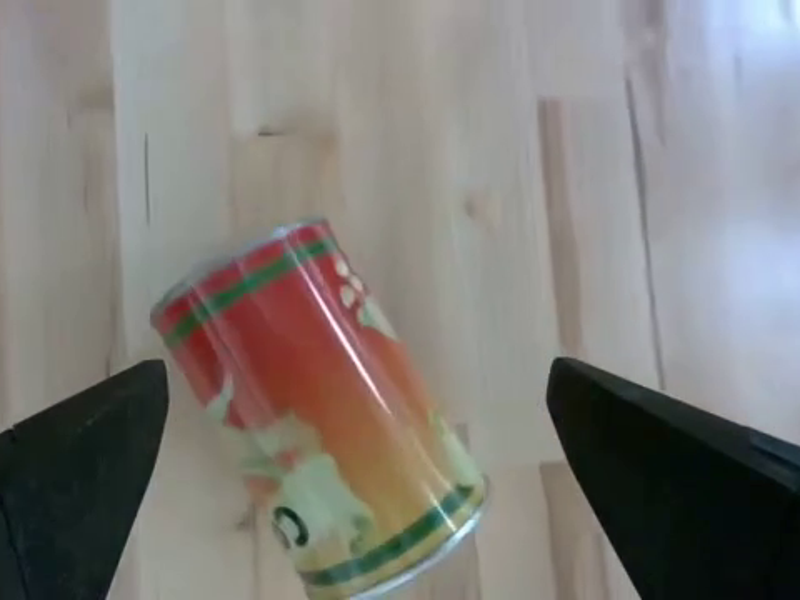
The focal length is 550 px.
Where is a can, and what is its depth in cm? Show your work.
Position in the image: (362, 475)
Edges: (239, 462), (409, 363)
Apparent size = √((409 − 239)² + (462 − 363)²) = 197 px
Real size ≈ 5.9 cm
Depth = focal length × real size ÷ apparent size = 550 × 5.9 ÷ 197 = 16.5 cm
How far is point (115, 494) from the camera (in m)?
0.09
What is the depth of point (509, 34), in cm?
23.7
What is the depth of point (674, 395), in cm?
23.6
